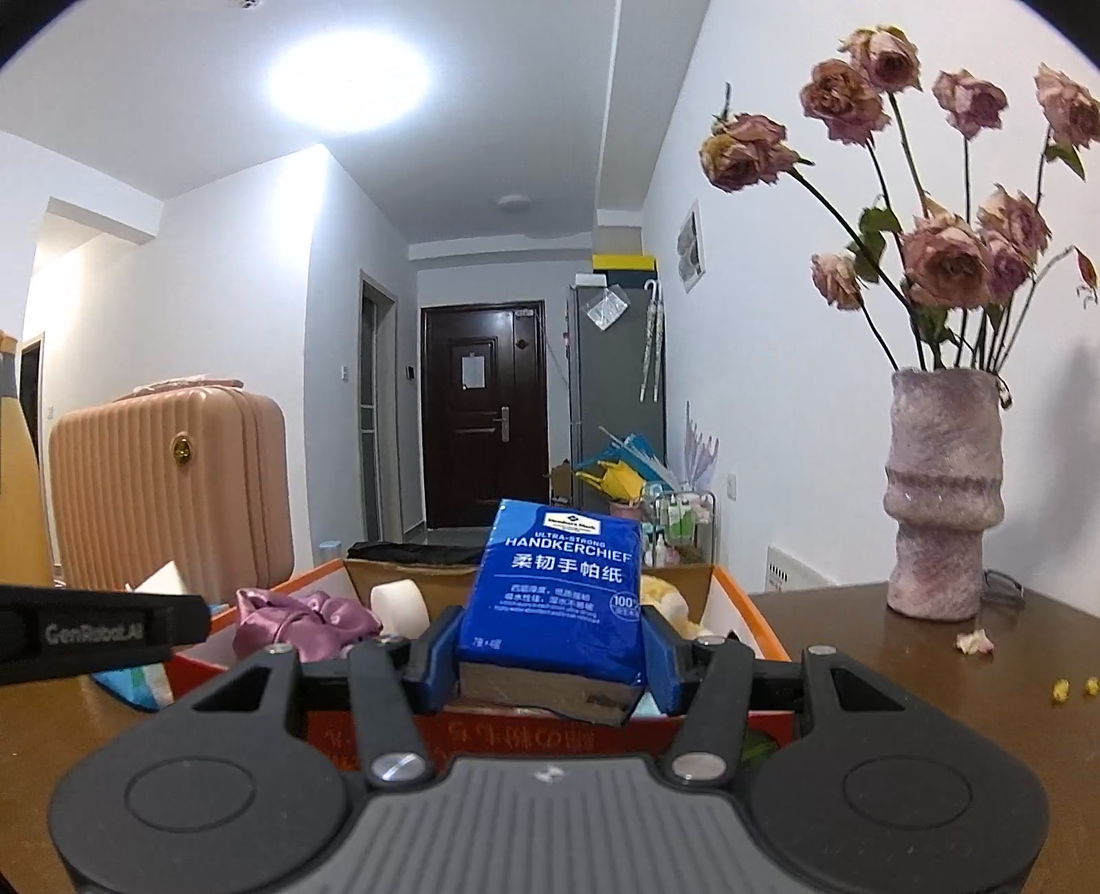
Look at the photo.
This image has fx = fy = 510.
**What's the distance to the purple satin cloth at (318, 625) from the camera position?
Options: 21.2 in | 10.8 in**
10.8 in

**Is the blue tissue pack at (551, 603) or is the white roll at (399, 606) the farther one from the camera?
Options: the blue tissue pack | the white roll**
the white roll

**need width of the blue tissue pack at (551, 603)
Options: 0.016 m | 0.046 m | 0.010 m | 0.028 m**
0.046 m

